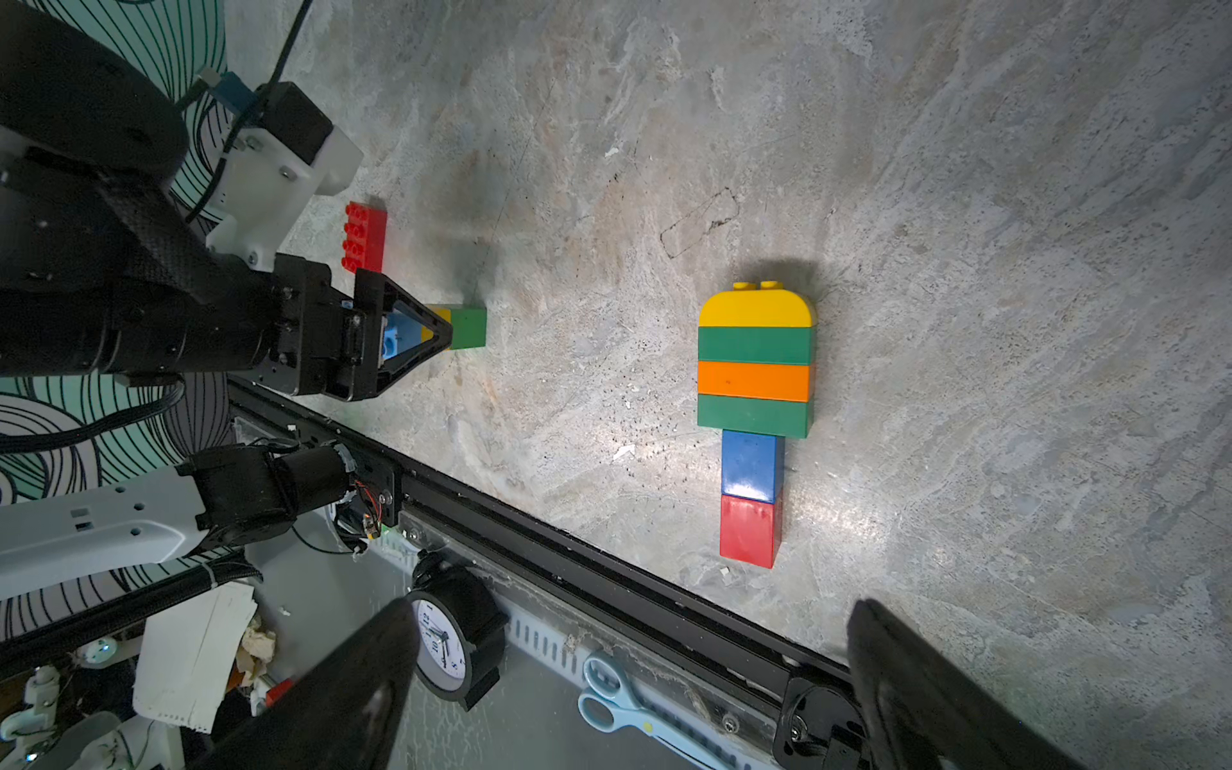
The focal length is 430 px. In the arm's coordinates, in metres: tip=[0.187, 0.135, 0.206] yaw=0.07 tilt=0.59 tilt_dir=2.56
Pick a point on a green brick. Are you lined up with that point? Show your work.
Green brick: pixel (776, 418)
Spot straight below the gripper: (772, 442)
Error right in the picture: about 0.002 m
Error up in the picture: about 0.013 m
Picture right, in the arm's axes = (cos(yaw), sin(yaw)) = (cos(0.07), sin(0.07)) = (0.998, 0.070)
Picture up, in the arm's axes = (-sin(yaw), cos(yaw)) = (-0.070, 0.998)
Move = error right * picture right + error up * picture up = 0.002 * (0.998, 0.070) + 0.013 * (-0.070, 0.998) = (0.001, 0.013) m
Target = tip + move = (0.187, 0.135) + (0.001, 0.013) = (0.188, 0.148) m
Length of the move = sqrt(0.001^2 + 0.013^2) = 0.013 m
Lined up (within 0.02 m)? 0.013 < 0.02, so yes
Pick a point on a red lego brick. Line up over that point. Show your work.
Red lego brick: pixel (751, 525)
Spot straight below the gripper: (772, 442)
Error right in the picture: about -0.010 m
Error up in the picture: about -0.049 m
Picture right, in the arm's axes = (cos(yaw), sin(yaw)) = (cos(0.07), sin(0.07)) = (0.998, 0.070)
Picture up, in the arm's axes = (-sin(yaw), cos(yaw)) = (-0.070, 0.998)
Move = error right * picture right + error up * picture up = -0.010 * (0.998, 0.070) + (-0.049) * (-0.070, 0.998) = (-0.007, -0.050) m
Target = tip + move = (0.187, 0.135) + (-0.007, -0.050) = (0.180, 0.085) m
Length of the move = sqrt((-0.007)^2 + (-0.050)^2) = 0.050 m
Already lined up (within 0.02 m)? 0.050 >= 0.02, so no
